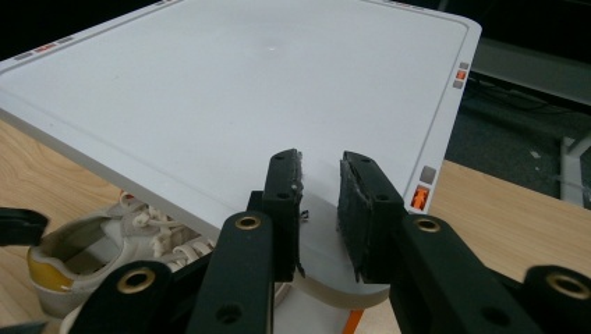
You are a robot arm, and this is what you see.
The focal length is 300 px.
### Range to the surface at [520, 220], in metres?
about 0.318 m

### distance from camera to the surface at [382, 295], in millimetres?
about 87 mm

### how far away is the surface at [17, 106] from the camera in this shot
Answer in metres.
about 0.151 m

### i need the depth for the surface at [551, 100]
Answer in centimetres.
about 153.5 cm

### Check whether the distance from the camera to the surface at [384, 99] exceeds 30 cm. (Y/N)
N

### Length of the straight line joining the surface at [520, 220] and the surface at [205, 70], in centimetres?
about 34.2 cm

